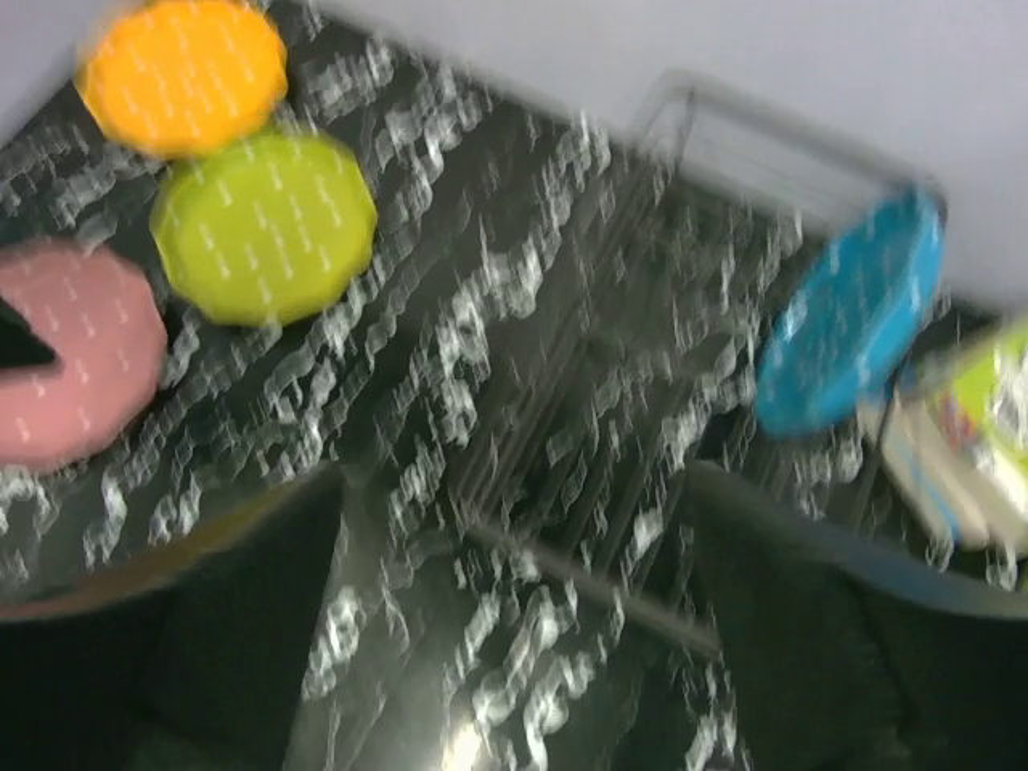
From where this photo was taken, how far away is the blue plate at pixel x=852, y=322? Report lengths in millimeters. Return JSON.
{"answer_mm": 462}
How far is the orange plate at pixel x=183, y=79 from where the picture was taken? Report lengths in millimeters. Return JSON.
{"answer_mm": 615}
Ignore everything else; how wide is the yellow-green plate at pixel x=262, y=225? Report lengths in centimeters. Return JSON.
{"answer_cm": 19.0}
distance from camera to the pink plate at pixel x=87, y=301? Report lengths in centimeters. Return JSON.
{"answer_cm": 55.1}
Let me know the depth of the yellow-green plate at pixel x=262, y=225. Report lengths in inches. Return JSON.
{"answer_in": 22.6}
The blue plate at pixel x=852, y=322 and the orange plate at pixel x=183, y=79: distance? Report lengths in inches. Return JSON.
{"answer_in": 25.6}
